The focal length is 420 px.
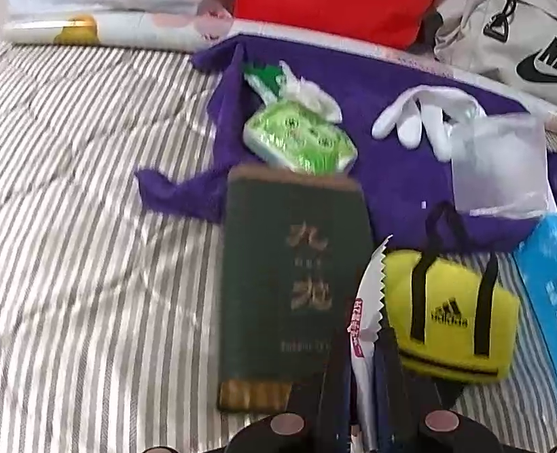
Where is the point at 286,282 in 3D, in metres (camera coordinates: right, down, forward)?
(0.003, 0.025, 0.186)

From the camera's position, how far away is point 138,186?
0.938ft

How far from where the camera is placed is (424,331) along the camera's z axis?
0.23 metres

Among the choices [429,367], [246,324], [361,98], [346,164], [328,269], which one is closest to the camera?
[246,324]

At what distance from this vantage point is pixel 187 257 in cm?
25.9

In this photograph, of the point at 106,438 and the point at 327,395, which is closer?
the point at 327,395

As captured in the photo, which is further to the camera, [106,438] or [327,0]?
[327,0]

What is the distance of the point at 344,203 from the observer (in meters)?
0.22

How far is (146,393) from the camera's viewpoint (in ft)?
0.66

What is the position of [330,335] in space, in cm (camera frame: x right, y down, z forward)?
(2.1, 4.6, 17.3)

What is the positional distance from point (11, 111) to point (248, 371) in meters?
0.32

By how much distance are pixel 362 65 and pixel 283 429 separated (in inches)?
15.32

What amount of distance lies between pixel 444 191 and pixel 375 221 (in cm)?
10.4

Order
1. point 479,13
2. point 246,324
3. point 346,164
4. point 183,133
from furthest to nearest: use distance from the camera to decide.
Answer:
point 479,13
point 183,133
point 346,164
point 246,324

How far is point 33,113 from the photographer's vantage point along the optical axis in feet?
1.03

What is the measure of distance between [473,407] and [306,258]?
146 mm

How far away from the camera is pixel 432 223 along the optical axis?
26.1cm

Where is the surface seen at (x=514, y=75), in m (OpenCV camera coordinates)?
(0.292, -0.198, 0.445)

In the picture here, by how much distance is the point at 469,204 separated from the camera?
310 millimetres

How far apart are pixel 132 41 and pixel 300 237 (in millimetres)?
306

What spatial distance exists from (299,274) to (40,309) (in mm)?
159

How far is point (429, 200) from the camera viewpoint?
0.32 m

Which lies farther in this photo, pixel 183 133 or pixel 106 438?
pixel 183 133
